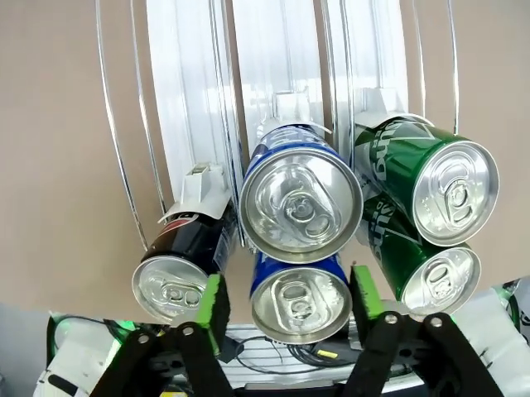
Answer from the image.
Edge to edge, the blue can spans 2.0 in.
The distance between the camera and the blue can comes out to 5.7 in.
